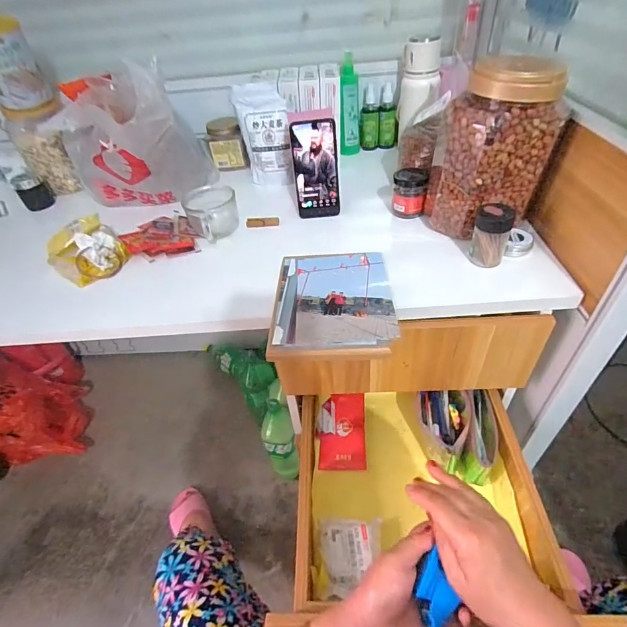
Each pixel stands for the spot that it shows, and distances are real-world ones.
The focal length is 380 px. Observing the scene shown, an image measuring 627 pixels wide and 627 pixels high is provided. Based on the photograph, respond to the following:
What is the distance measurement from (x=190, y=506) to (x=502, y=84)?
114.6 cm

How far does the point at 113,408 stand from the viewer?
1.300m

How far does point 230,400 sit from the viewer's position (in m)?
1.298

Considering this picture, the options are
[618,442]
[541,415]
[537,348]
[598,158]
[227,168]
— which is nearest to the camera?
[598,158]

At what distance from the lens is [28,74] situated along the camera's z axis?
75.7cm

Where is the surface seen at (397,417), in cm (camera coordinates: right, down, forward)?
(16.3, 20.3, 73.8)

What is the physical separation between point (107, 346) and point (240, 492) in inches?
29.98

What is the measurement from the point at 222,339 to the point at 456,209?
39.81 inches

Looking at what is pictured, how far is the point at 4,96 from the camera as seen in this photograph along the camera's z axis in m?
0.751

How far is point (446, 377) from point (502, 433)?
13.4cm

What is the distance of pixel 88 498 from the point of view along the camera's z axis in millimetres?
1087

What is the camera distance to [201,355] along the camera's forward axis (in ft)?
4.707

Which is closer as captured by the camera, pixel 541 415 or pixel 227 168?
pixel 541 415

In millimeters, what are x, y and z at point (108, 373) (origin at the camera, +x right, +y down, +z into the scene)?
(-763, 223, 1413)

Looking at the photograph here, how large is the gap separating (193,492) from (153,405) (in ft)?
1.223

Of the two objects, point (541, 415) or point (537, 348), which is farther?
point (541, 415)

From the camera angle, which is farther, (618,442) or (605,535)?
(618,442)

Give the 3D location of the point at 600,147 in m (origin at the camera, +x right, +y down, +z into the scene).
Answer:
(0.349, -0.202, 0.461)

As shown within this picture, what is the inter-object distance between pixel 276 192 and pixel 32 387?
0.984 m

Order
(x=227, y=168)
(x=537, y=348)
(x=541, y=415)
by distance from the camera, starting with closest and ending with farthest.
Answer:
(x=537, y=348) < (x=541, y=415) < (x=227, y=168)

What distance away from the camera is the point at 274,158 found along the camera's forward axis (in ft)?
2.616

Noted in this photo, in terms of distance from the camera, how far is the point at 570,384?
57.8 cm

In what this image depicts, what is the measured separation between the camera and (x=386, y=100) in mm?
880
